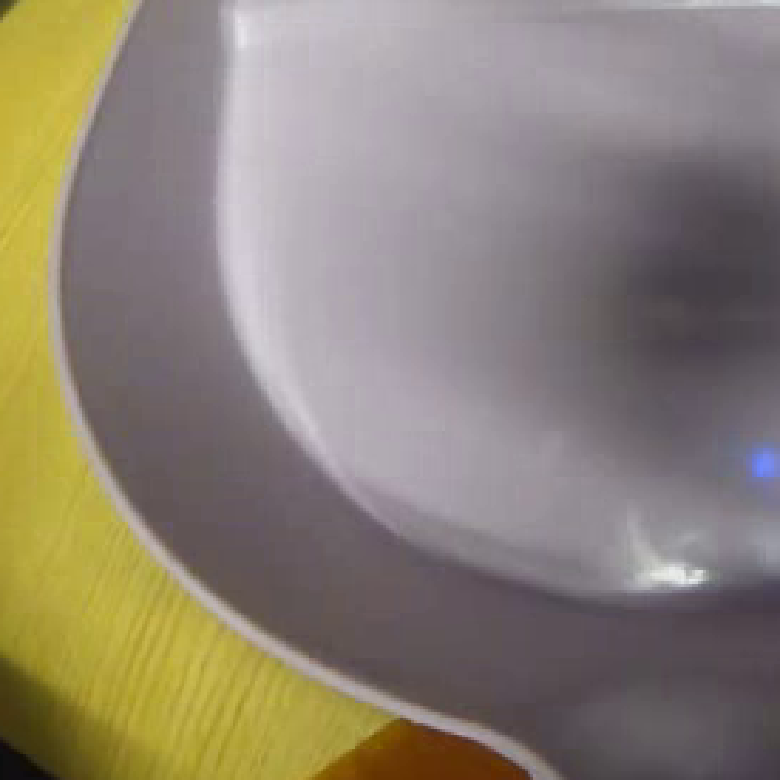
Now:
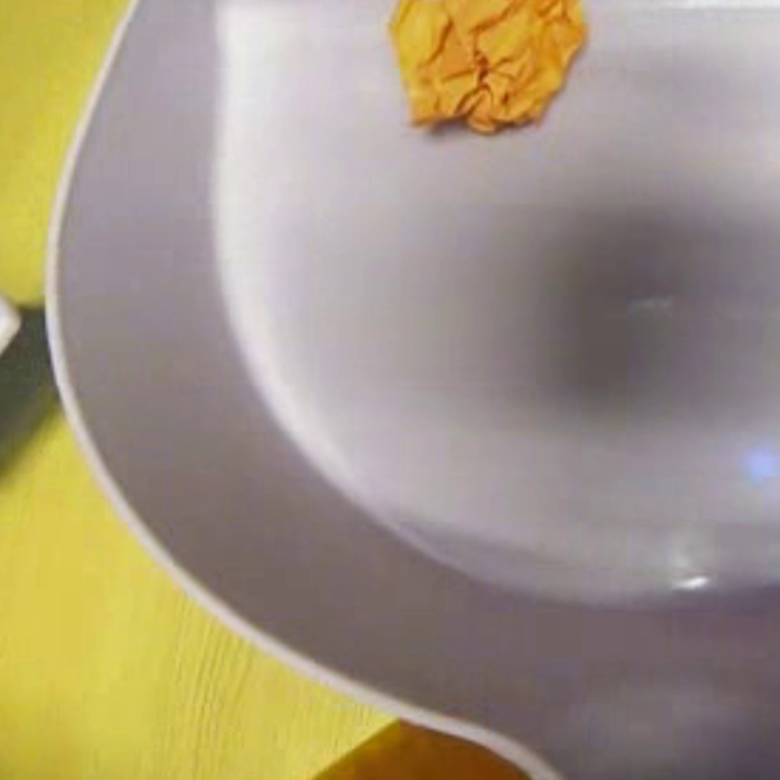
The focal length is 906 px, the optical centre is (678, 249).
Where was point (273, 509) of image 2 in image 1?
moved
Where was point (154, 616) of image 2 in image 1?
hidden
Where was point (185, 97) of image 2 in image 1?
moved
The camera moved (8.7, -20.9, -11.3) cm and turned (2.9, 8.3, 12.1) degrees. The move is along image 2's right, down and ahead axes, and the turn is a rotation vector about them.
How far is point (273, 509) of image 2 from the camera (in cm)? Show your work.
In image 1: it moved, so can't triangulate
Estimated depth ~ 12.9 cm
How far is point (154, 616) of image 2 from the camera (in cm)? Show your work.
In image 1: hidden, so can't triangulate
Estimated depth ~ 34.8 cm
